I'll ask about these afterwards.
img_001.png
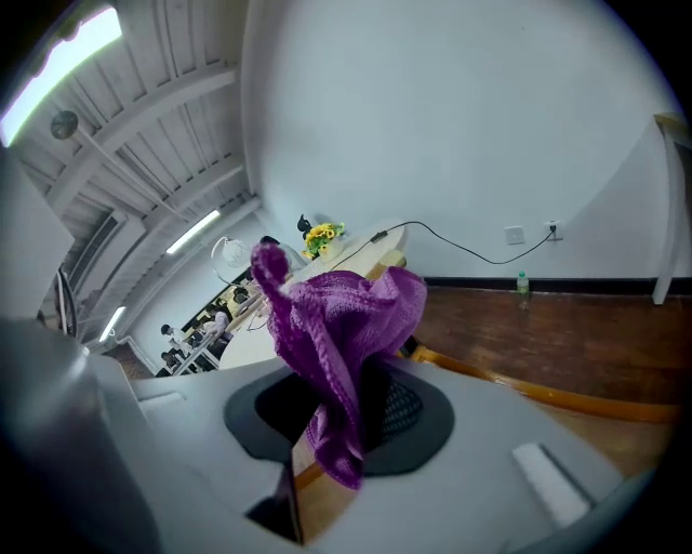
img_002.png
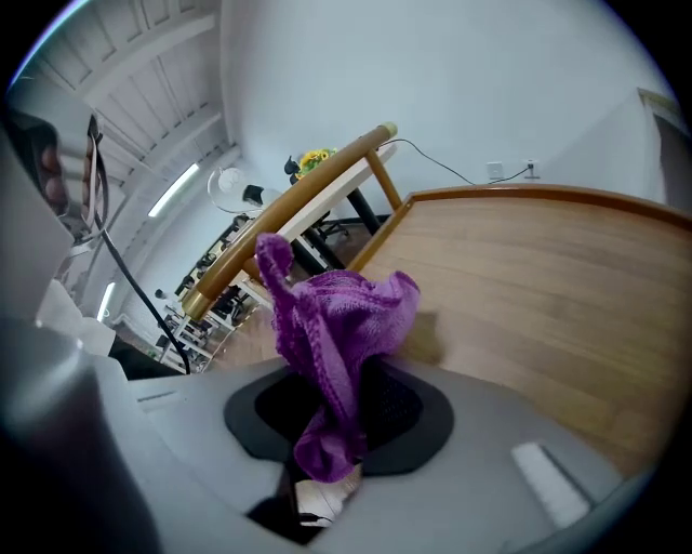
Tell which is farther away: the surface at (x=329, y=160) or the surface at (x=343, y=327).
the surface at (x=329, y=160)

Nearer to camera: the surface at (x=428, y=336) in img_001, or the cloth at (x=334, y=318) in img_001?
the cloth at (x=334, y=318) in img_001

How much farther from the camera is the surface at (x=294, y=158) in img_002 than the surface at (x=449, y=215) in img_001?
89 centimeters

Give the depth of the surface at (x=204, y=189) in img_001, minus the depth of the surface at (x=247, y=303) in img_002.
-74 centimeters

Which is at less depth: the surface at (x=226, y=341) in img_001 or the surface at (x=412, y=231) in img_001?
the surface at (x=412, y=231) in img_001

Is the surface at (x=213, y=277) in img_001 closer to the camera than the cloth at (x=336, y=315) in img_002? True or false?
false

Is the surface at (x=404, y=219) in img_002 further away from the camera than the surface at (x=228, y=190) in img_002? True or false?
false

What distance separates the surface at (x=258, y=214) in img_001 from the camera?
324 centimeters

